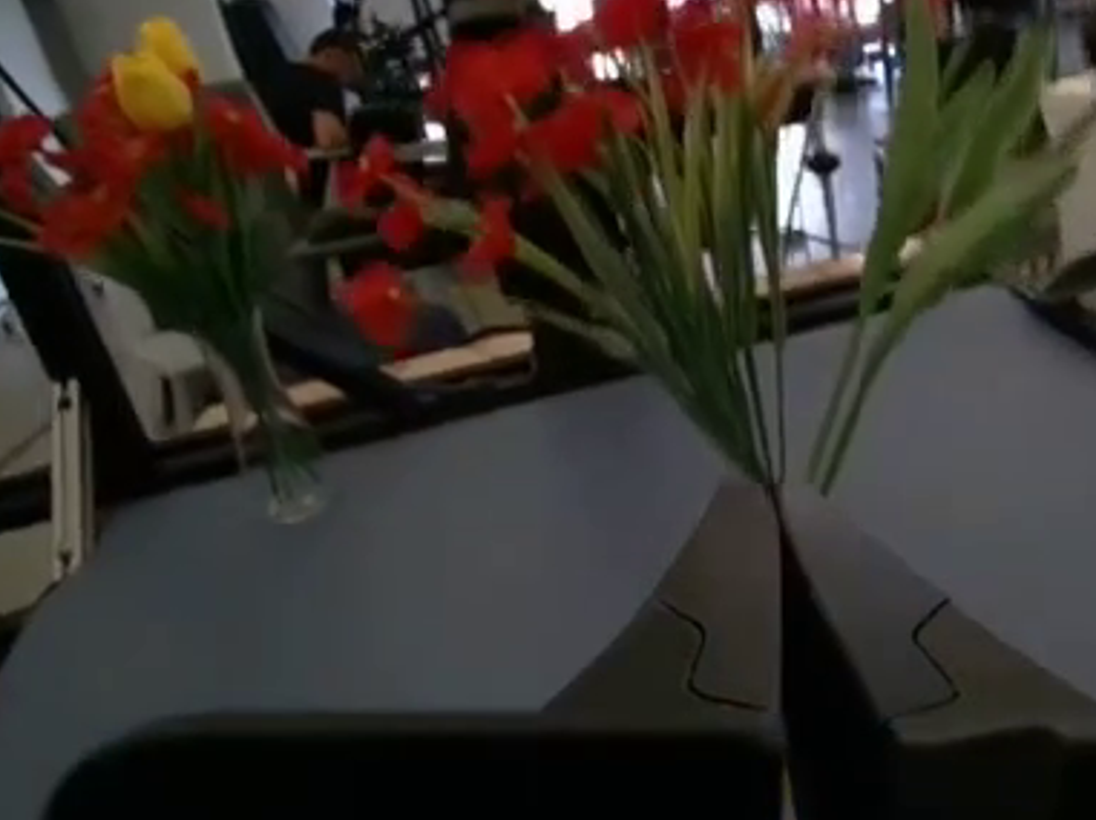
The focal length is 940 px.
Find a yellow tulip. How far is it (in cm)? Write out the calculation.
Pixel: (148, 87)
Endpoints: (152, 56), (152, 130)
Span in the image = 130 - 56 = 74 px
Physical span ≈ 4.0 cm
Distance = focal length * physical span / span in the image = 940 * 4.0 / 74 = 50.8 cm
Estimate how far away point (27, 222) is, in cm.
53.2
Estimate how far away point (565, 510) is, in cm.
58.7
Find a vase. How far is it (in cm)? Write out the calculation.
Pixel: (268, 427)
Endpoints: (227, 323), (305, 518)
Span in the image = sqrt((305 - 227)^2 + (518 - 323)^2) = 210 px
Physical span ≈ 14.6 cm
Distance = focal length * physical span / span in the image = 940 * 14.6 / 210 = 65.4 cm
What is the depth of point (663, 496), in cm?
58.3
